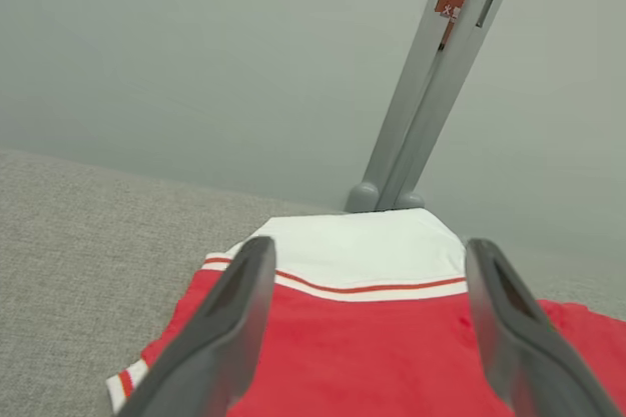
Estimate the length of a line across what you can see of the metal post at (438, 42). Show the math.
Actual size ≈ 7.6 cm
Opposite edges: (416, 33), (475, 57)
Apparent size = sqrt((475 - 416)^2 + (57 - 33)^2) = 64 px
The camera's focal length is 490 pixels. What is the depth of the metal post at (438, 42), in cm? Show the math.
Distance from the camera = focal length * actual size / apparent size = 490 * 7.6 / 64 = 58.2 cm
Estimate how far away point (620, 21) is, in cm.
55.9
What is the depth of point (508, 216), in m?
0.710
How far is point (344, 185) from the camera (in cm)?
65.4
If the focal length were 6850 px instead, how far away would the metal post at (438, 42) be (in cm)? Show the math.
Distance from the camera = focal length * actual size / apparent size = 6850 * 7.6 / 64 = 813.4 cm
